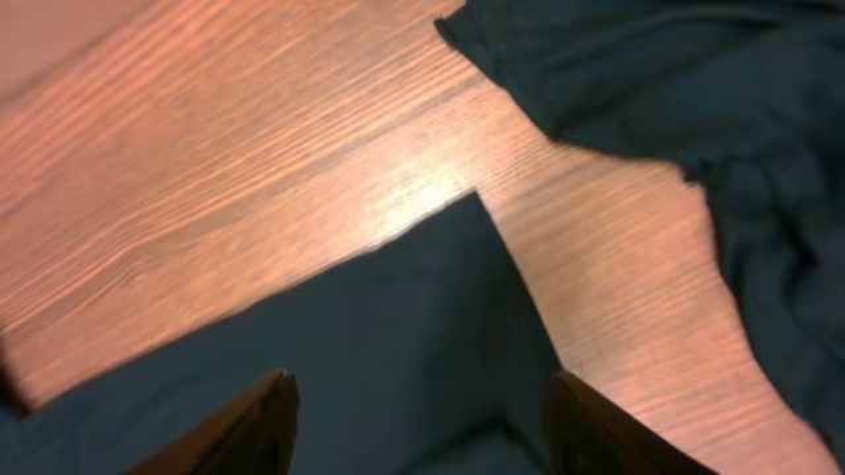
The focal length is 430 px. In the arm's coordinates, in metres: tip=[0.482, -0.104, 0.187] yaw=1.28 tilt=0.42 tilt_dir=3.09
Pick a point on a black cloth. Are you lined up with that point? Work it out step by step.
Black cloth: pixel (693, 83)
Where the gripper would land: (451, 283)
Gap right in the picture ≈ 0.144 m
Gap up in the picture ≈ 0.122 m
Picture right, in the arm's axes = (cos(yaw), sin(yaw)) = (cos(1.28), sin(1.28)) = (0.287, 0.958)
Picture up, in the arm's axes = (-sin(yaw), cos(yaw)) = (-0.958, 0.287)
Move = gap right × picture right + gap up × picture up = 0.144 × (0.287, 0.958) + 0.122 × (-0.958, 0.287) = (-0.076, 0.173) m
Target = tip + move = (0.482, -0.104) + (-0.076, 0.173) = (0.406, 0.069) m
Distance to move = √((-0.076)² + 0.173²) = 0.189 m
Lined up (within 0.02 m)? 0.189 ≥ 0.02, so no
